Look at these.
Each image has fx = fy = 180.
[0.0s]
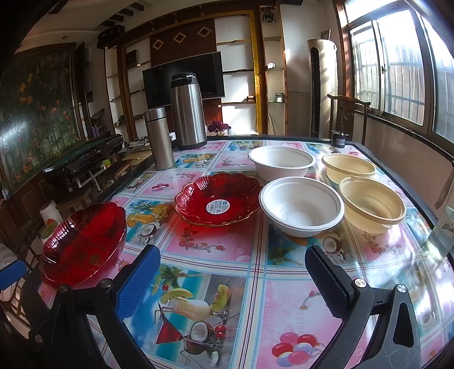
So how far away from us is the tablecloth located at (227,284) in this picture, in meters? 0.19 m
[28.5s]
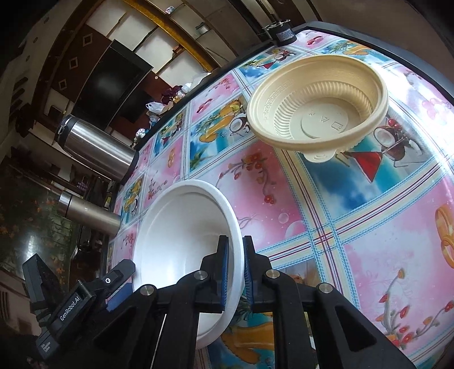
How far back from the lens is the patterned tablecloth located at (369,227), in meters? 0.10 m
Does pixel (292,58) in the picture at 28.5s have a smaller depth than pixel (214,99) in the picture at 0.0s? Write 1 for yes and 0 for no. 1
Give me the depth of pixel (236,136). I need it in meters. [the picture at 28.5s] 0.23 m
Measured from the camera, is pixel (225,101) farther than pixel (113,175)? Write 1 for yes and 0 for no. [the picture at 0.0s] 1
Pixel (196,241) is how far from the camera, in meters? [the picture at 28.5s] 0.17 m
